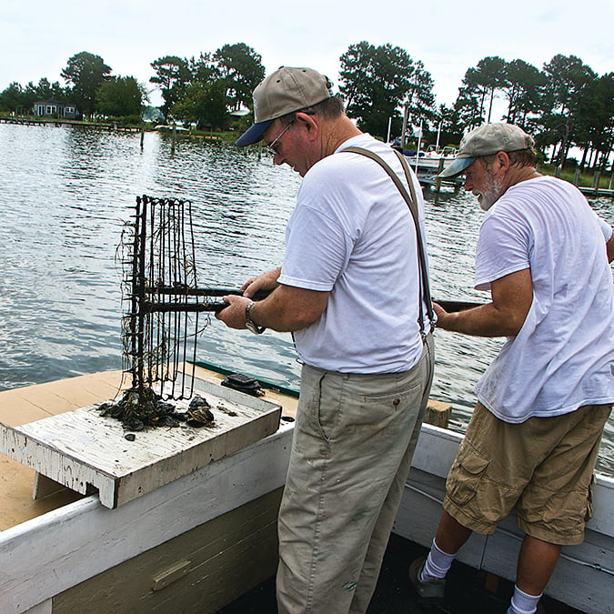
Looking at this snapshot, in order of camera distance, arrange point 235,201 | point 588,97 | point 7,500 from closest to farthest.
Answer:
point 7,500, point 235,201, point 588,97

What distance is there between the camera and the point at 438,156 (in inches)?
2240

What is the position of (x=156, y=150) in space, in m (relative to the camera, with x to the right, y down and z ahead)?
(-13.71, -14.29, 58.53)

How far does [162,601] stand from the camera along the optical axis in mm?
2451

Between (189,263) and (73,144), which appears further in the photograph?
(73,144)

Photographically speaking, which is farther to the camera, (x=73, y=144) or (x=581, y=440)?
(x=73, y=144)

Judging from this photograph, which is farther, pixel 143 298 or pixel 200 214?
pixel 200 214

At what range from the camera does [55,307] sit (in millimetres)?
11242

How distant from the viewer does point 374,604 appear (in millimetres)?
3041

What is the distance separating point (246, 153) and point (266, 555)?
64330 mm

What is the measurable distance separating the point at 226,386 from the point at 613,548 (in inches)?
79.9

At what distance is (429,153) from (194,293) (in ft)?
199

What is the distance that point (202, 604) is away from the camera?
106 inches

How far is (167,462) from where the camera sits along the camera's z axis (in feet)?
7.19

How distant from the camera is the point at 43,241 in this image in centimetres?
1625

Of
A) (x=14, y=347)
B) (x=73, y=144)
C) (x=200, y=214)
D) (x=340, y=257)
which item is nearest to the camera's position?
(x=340, y=257)

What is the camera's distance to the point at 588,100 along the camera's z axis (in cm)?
7212

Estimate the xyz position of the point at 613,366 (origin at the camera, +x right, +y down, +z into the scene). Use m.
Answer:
(1.24, 0.24, 2.59)

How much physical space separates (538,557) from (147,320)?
1.90 m

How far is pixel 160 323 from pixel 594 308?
184 cm

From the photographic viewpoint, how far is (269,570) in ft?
9.96

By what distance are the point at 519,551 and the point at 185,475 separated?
159 cm

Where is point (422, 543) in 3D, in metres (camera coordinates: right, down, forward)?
(0.62, 1.26, 3.41)
